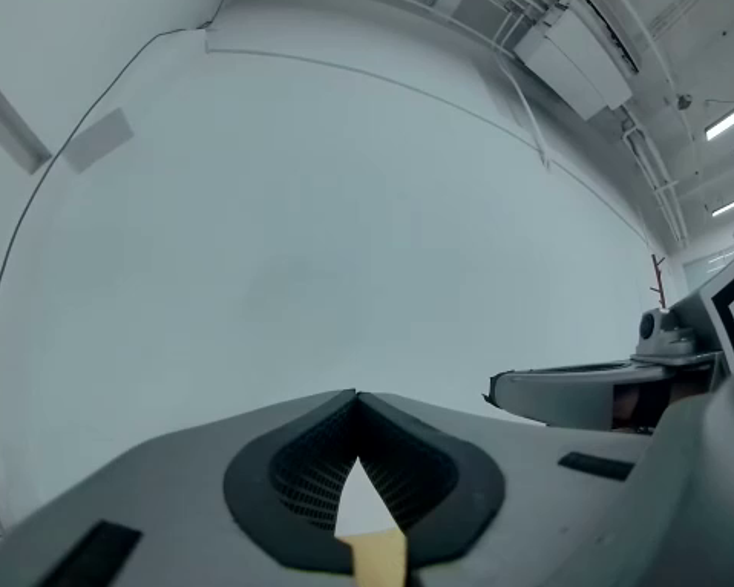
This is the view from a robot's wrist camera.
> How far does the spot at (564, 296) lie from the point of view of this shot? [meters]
It's roughly 0.742 meters from the lens.
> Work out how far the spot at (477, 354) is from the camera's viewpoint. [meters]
It's roughly 0.555 meters from the lens.
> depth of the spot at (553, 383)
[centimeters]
Close to 10.8 centimeters.
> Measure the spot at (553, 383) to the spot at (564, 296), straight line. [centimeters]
Approximately 91.1 centimeters.
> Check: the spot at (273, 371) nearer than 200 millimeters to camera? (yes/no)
no
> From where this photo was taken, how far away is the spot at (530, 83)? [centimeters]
Roughly 113.3 centimeters.
